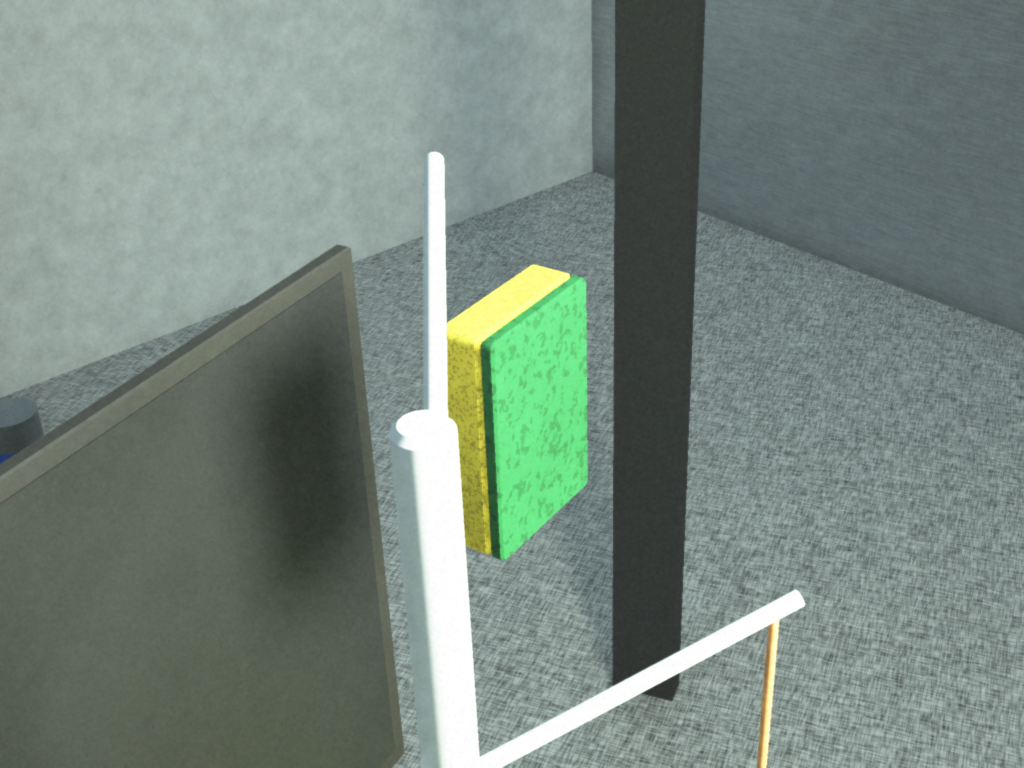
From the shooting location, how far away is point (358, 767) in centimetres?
74.6

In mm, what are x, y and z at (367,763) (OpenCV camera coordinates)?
(-81, 212, 755)

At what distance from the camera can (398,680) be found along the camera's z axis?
2.293m

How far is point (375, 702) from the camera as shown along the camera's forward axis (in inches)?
29.38

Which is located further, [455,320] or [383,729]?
[383,729]

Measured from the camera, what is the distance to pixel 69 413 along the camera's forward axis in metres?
3.074

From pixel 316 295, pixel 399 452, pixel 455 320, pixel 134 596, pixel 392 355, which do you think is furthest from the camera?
pixel 392 355

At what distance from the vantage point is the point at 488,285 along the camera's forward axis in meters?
3.551

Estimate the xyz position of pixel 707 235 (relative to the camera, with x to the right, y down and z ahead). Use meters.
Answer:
(0.545, -0.414, 3.768)

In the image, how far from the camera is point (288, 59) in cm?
332.2

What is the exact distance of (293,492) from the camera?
0.629 metres

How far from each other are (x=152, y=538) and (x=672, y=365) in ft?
4.609

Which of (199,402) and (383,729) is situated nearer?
(199,402)

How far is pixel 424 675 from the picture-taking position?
34.9 cm

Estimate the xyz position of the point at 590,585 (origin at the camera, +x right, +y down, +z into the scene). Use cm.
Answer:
(14.5, 37.1, 249.0)

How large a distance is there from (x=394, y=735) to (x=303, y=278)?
12.06 inches

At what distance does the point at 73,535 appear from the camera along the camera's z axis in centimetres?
50.9

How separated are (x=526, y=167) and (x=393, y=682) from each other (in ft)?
10.972

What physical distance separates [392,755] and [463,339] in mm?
383

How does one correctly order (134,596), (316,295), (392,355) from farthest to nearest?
(392,355), (316,295), (134,596)

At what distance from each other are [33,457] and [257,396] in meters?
0.123

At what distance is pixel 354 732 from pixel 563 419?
288 millimetres
